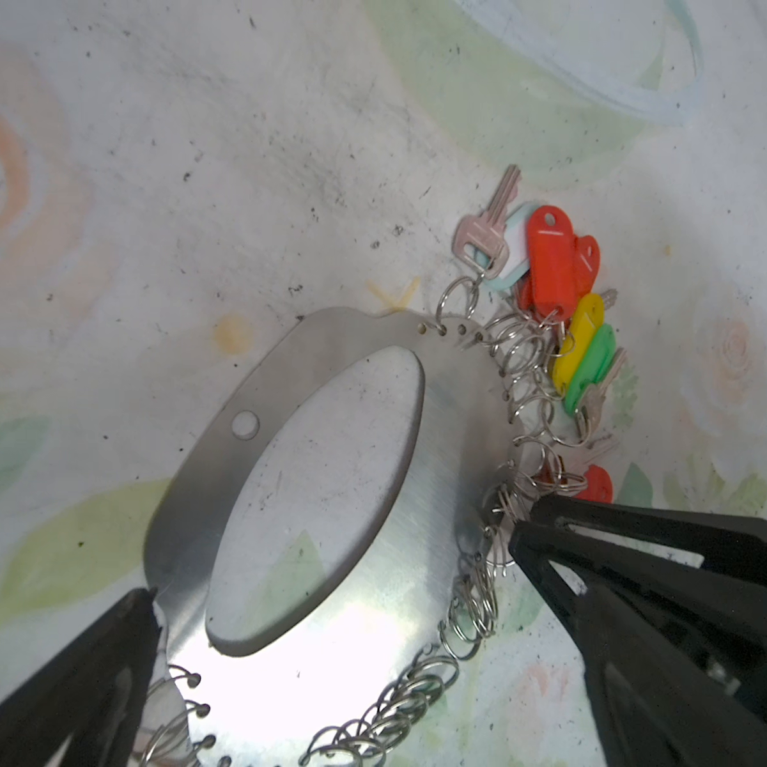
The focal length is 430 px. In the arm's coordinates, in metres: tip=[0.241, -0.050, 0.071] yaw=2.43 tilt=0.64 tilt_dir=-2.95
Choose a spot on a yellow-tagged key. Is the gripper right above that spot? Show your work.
Yellow-tagged key: at (591, 310)
Where the gripper would land: (289, 530)
Error right in the picture: about 0.143 m
Error up in the picture: about 0.079 m
Picture right, in the arm's axes = (cos(yaw), sin(yaw)) = (cos(2.43), sin(2.43)) = (-0.757, 0.653)
Picture up, in the arm's axes = (-sin(yaw), cos(yaw)) = (-0.653, -0.757)
Move = error right * picture right + error up * picture up = 0.143 * (-0.757, 0.653) + 0.079 * (-0.653, -0.757) = (-0.160, 0.034) m
New position = tip + move = (0.241, -0.050) + (-0.160, 0.034) = (0.081, -0.016) m
Distance to move = sqrt((-0.160)^2 + 0.034^2) = 0.164 m
Lined up (within 0.02 m)? 0.164 >= 0.02, so no
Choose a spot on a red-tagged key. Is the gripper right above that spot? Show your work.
Red-tagged key: at (548, 227)
Where the gripper would land: (289, 530)
Error right in the picture: about 0.115 m
Error up in the picture: about 0.112 m
Picture right, in the arm's axes = (cos(yaw), sin(yaw)) = (cos(2.43), sin(2.43)) = (-0.757, 0.653)
Picture up, in the arm's axes = (-sin(yaw), cos(yaw)) = (-0.653, -0.757)
Move = error right * picture right + error up * picture up = 0.115 * (-0.757, 0.653) + 0.112 * (-0.653, -0.757) = (-0.160, -0.010) m
New position = tip + move = (0.241, -0.050) + (-0.160, -0.010) = (0.081, -0.060) m
Distance to move = sqrt((-0.160)^2 + (-0.010)^2) = 0.160 m
Lined up (within 0.02 m)? 0.160 >= 0.02, so no
